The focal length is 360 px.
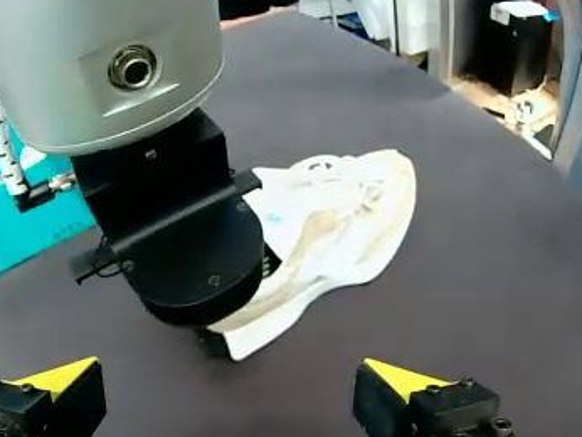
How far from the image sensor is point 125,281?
1.297 ft

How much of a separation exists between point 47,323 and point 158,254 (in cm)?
34.7

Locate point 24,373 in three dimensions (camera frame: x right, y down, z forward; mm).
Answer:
(-319, 193, 315)

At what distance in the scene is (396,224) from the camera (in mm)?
356

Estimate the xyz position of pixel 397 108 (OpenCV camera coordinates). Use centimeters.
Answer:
(18.1, -18.0, 55.2)

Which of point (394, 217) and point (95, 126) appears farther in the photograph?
point (394, 217)

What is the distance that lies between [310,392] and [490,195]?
32.4 cm

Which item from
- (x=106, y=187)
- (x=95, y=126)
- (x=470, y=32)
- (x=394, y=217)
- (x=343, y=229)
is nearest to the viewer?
(x=95, y=126)

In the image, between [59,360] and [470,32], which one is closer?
[59,360]

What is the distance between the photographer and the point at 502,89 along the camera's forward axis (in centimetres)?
187.0

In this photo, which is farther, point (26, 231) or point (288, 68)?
point (288, 68)

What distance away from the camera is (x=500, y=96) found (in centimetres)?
185.6

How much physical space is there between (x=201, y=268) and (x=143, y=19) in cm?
10.3

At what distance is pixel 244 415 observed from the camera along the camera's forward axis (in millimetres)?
281

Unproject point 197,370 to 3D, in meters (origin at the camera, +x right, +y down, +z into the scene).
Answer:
(-0.087, 0.148, 0.314)

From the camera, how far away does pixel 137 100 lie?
98mm

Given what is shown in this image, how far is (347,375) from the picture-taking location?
0.975 ft

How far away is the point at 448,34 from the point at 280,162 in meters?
1.765

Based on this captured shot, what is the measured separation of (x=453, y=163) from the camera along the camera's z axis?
453 millimetres

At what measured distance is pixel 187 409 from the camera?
0.288 metres

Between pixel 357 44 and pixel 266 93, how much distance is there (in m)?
0.278

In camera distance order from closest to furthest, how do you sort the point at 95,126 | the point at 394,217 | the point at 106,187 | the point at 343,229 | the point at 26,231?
the point at 95,126 < the point at 106,187 < the point at 343,229 < the point at 394,217 < the point at 26,231

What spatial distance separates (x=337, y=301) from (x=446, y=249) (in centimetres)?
13.8
